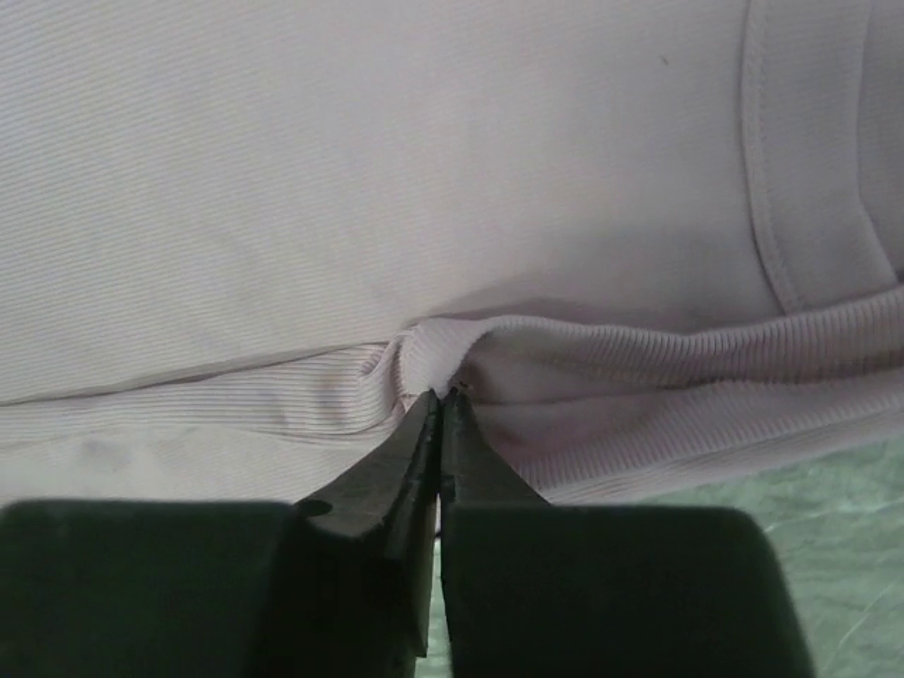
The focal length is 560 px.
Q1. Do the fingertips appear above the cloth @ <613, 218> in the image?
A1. No.

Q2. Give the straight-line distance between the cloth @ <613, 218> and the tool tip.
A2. Approximately 66mm.

